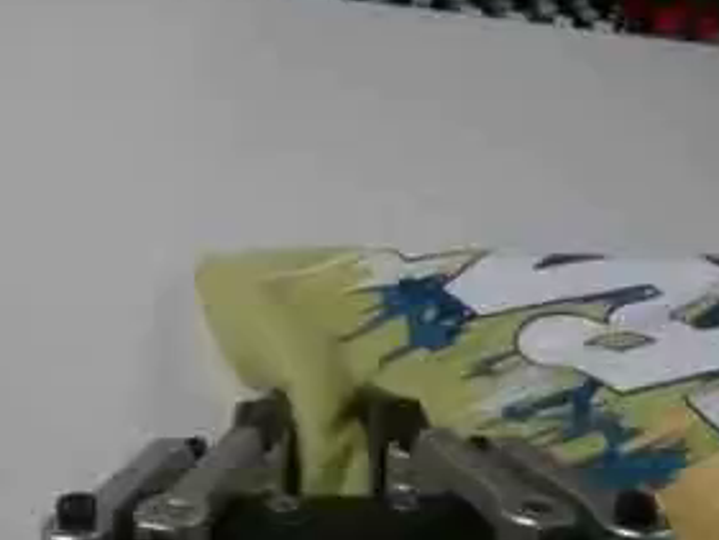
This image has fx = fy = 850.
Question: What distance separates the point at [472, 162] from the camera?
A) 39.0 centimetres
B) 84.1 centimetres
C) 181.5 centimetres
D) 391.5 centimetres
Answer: A)

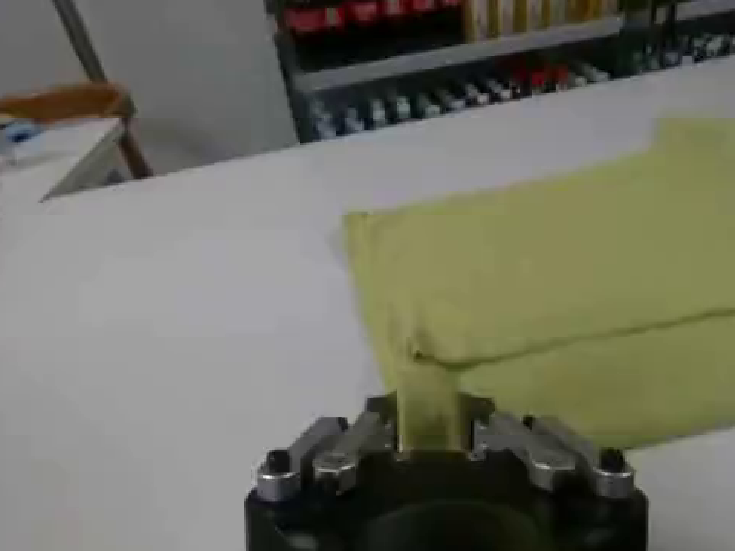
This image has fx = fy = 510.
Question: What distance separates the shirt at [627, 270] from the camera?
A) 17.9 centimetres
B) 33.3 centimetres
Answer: B)

